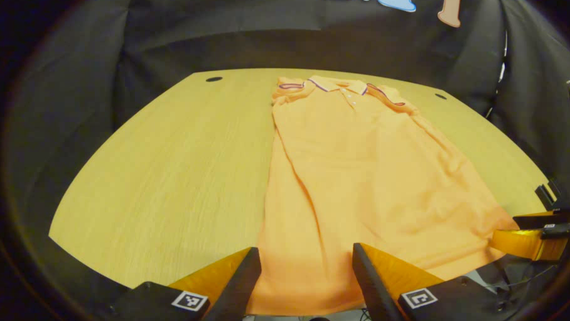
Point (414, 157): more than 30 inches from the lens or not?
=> No.
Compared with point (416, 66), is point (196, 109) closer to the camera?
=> Yes.
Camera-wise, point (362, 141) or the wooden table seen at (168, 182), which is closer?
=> Checking point (362, 141) against the wooden table seen at (168, 182), the one with less depth is the wooden table seen at (168, 182).
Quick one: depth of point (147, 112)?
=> From the lens, point (147, 112) is about 15.7 inches away.
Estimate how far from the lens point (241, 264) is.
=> Looking through the camera, point (241, 264) is about 4.5 inches away.
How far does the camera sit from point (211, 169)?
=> From the lens, point (211, 169) is about 9.9 inches away.
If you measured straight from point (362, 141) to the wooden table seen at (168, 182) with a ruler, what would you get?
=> The wooden table seen at (168, 182) lies at a distance from point (362, 141) of about 11.6 inches.
